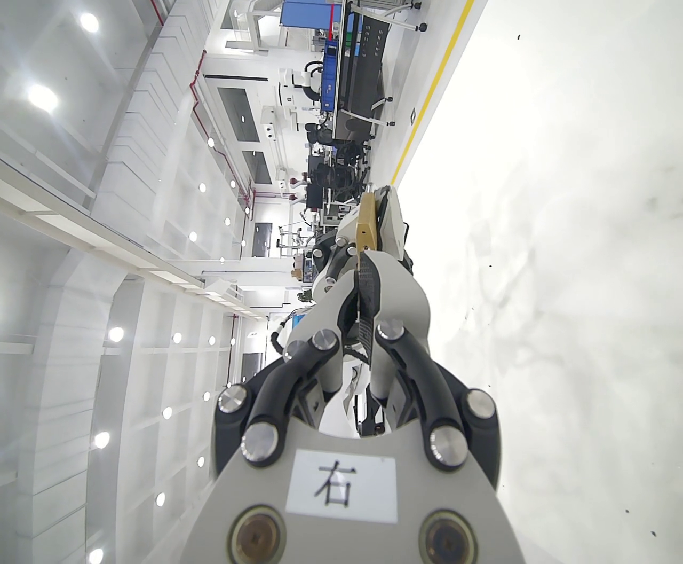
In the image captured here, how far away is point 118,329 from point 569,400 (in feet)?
14.390

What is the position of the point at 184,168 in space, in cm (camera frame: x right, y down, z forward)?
(-274.6, -170.0, 420.7)

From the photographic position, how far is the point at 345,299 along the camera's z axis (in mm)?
109

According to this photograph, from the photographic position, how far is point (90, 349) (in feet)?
8.842

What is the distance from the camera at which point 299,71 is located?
3266 mm

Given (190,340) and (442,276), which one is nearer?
(442,276)

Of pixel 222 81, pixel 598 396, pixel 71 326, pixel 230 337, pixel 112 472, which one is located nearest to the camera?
pixel 598 396

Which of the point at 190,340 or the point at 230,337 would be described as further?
the point at 230,337

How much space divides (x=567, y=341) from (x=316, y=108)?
4202mm

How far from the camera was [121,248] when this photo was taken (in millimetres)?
2713

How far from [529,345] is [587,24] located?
27.6 centimetres

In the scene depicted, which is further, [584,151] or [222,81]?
[222,81]

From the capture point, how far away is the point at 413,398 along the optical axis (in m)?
0.073

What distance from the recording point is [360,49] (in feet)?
7.754

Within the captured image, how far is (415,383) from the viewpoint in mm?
73

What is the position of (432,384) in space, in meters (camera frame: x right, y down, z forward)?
(0.025, 0.033, 0.072)

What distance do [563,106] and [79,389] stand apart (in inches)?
163.42

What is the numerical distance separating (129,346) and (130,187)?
2.050m

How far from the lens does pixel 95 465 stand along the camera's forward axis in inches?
103.47

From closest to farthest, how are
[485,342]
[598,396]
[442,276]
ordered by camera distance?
[598,396] → [485,342] → [442,276]

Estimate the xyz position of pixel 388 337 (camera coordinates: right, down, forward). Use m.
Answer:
(0.014, 0.023, 0.085)

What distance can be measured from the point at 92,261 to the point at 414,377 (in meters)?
3.981

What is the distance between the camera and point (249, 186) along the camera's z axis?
20.833 feet
